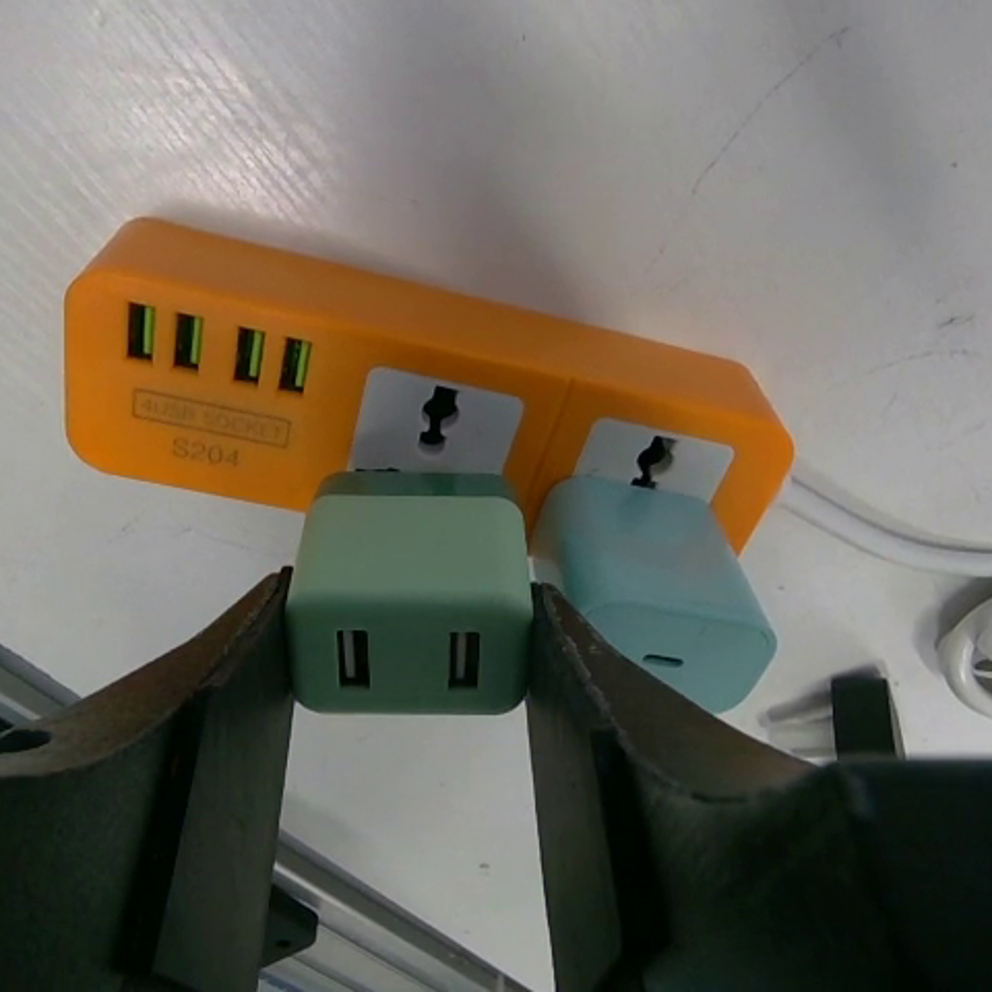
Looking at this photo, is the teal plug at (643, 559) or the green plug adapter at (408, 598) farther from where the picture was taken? the teal plug
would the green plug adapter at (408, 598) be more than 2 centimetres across yes
